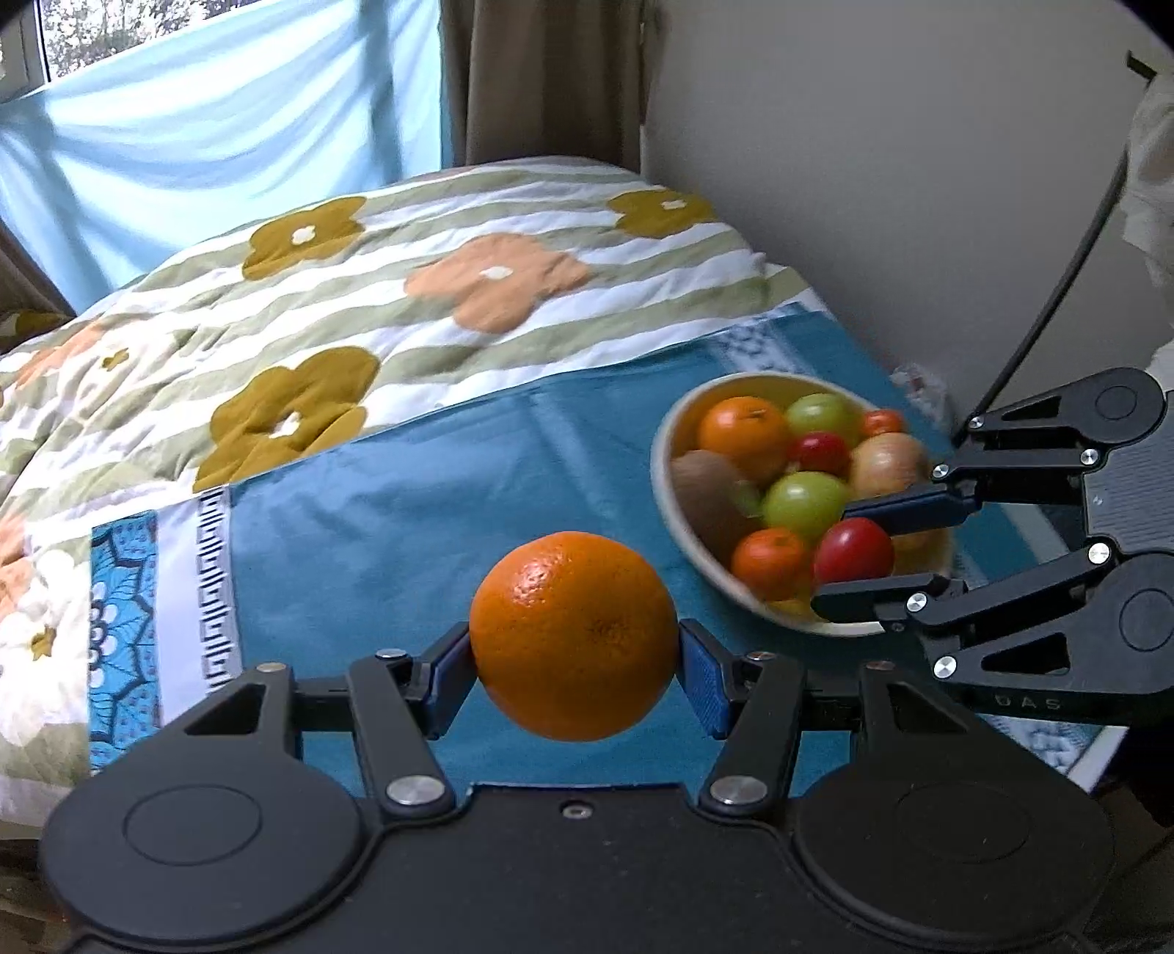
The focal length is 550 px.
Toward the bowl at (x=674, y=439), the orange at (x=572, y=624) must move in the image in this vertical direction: up.
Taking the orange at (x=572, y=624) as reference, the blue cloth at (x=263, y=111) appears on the left side in the photo.
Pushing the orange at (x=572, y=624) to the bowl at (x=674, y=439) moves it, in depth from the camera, farther
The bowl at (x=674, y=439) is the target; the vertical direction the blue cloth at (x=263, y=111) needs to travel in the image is down.
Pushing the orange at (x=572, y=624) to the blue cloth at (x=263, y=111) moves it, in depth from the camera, farther
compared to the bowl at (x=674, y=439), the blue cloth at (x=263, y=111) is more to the left in this shot.
